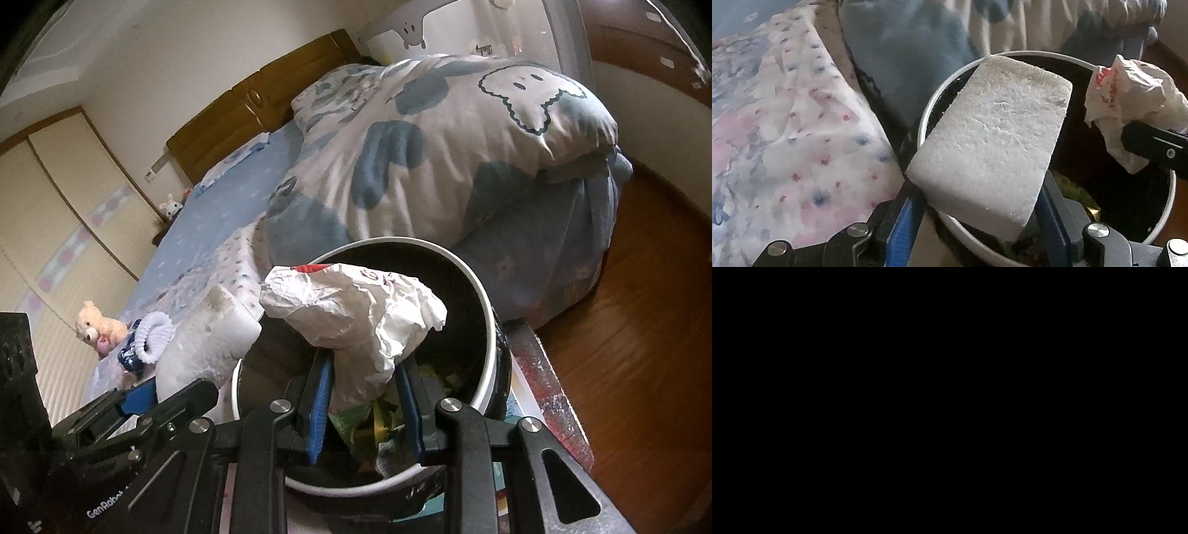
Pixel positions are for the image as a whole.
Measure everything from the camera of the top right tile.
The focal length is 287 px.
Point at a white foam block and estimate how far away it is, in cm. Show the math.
Position in the image: (995, 143)
Opposite edges: (941, 117), (1047, 165)
Size in the image = √((1047 - 941)² + (165 - 117)²) = 116 px
Physical size ≈ 4.6 cm
Depth = focal length × physical size / size in the image = 287 × 4.6 / 116 = 11.4 cm
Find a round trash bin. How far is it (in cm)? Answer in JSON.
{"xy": [1168, 202], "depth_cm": 16.1}
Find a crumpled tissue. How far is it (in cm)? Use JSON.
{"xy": [1131, 98], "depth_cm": 14.2}
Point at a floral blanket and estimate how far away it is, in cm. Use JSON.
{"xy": [773, 132], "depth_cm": 19.7}
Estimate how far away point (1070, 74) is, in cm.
26.7
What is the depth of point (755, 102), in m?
0.22
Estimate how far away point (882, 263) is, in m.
0.07
